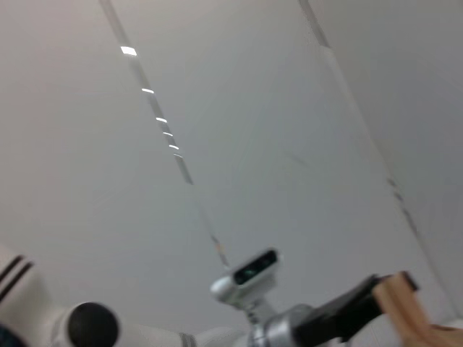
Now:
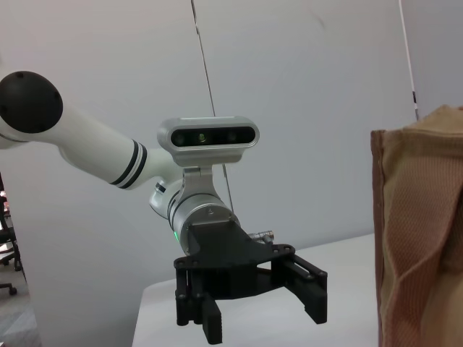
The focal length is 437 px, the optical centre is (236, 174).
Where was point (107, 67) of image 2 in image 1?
[112, 245]
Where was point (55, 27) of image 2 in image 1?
[61, 223]
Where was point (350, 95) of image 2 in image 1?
[334, 214]
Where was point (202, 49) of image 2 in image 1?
[193, 207]
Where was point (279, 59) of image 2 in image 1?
[263, 199]
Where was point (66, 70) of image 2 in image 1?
[77, 257]
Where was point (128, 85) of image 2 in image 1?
[134, 256]
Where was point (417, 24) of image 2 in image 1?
[377, 141]
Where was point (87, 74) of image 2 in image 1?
[96, 256]
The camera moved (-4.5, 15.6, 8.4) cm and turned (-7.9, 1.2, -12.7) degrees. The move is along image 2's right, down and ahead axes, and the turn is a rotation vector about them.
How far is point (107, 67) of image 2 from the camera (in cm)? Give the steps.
Same point in image 1: (112, 245)
Lens distortion: small
Corrected for the turn = (112, 245) rotated by (7.9, -1.2, 12.7) degrees = (97, 155)
Disparity in y = 155 - 67 = 88 px
Pixels from centre = 155 - 174 = -19 px
Depth = (focal length * move down - pixels from centre * move ahead) / disparity = (437 * 15.6 - (-19) * 8.4) / 88 = (6817.2 - (-159.6)) / 88 = 6976.8 / 88 = 79.3 cm
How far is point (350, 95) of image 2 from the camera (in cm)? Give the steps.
Same point in image 1: (334, 214)
Lens distortion: small
Corrected for the turn = (334, 214) rotated by (7.9, -1.2, 12.7) degrees = (319, 173)
Disparity in y = 173 - 95 = 78 px
Pixels from centre = 173 - 174 = -1 px
Depth = (focal length * move down - pixels from centre * move ahead) / disparity = (437 * 15.6 - (-1) * 8.4) / 78 = (6817.2 - (-8.4)) / 78 = 6825.6 / 78 = 87.5 cm
